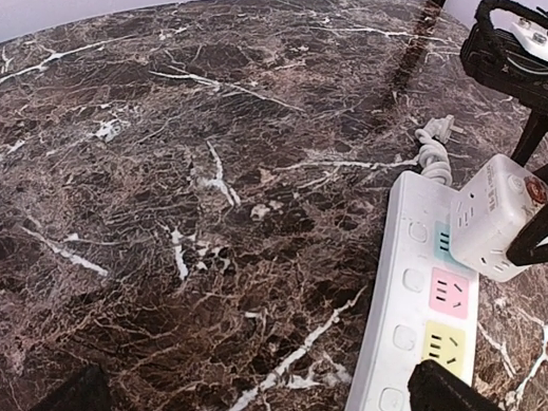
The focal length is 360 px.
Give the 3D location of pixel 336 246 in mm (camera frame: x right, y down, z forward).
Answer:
(48, 32, 275)

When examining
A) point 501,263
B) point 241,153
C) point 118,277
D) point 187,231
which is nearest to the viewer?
point 501,263

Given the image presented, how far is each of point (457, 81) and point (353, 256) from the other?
358mm

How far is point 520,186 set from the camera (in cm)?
19.0

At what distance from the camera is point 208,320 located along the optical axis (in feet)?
0.741

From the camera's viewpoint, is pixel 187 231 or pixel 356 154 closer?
pixel 187 231

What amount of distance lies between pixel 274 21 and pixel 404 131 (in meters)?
0.244

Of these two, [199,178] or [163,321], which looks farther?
[199,178]

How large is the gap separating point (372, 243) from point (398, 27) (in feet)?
1.411

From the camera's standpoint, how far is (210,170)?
11.62 inches

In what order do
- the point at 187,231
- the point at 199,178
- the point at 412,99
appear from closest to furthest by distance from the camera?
the point at 187,231 → the point at 199,178 → the point at 412,99

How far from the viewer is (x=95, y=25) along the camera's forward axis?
0.402m

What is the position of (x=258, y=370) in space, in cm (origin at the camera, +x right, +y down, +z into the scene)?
(-0.9, 10.4, 21.3)

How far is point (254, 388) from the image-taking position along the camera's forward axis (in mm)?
206

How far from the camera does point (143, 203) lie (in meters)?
0.266

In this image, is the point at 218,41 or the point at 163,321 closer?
the point at 163,321

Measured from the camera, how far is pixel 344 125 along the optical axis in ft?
1.167

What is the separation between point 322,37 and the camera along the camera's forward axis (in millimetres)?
457

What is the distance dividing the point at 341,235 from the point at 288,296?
0.224ft

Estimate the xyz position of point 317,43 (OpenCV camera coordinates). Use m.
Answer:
(0.059, -0.212, 0.444)

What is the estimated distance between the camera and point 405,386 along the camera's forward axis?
0.191 m

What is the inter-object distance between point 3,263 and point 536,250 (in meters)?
0.359
